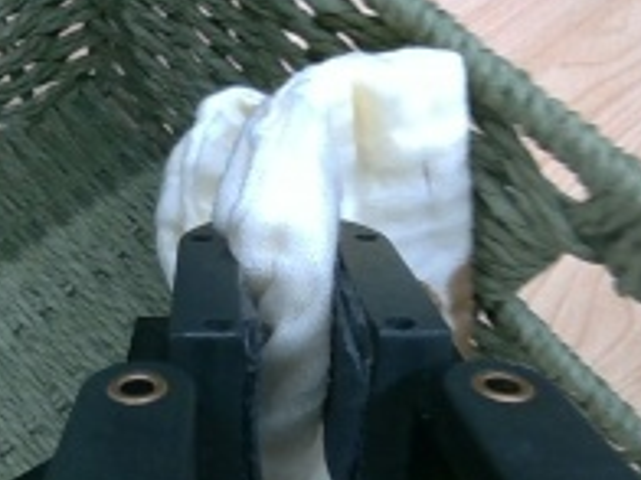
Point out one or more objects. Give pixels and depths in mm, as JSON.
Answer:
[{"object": "white cloth", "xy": [318, 226], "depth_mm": 101}]

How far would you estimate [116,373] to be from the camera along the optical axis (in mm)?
75

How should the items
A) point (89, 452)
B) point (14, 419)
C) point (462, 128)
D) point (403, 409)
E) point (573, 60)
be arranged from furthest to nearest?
point (573, 60)
point (14, 419)
point (462, 128)
point (403, 409)
point (89, 452)

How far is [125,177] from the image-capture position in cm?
22.4

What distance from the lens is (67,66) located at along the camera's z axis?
222 millimetres

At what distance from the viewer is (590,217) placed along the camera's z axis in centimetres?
11.3

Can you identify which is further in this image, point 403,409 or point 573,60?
point 573,60

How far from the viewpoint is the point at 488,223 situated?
11.7cm

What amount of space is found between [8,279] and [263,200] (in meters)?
0.133

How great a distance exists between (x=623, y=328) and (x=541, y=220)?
135 mm

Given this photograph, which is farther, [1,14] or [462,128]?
[1,14]

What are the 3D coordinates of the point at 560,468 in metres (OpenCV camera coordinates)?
(0.021, 0.020, 0.064)

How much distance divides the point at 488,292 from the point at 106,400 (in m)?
0.083

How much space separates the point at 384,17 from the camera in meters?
0.113

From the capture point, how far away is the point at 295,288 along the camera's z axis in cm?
9.7

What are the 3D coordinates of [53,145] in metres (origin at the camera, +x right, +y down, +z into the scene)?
(-0.087, -0.031, 0.225)

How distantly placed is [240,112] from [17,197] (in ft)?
0.397

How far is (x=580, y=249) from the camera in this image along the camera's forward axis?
11.8cm
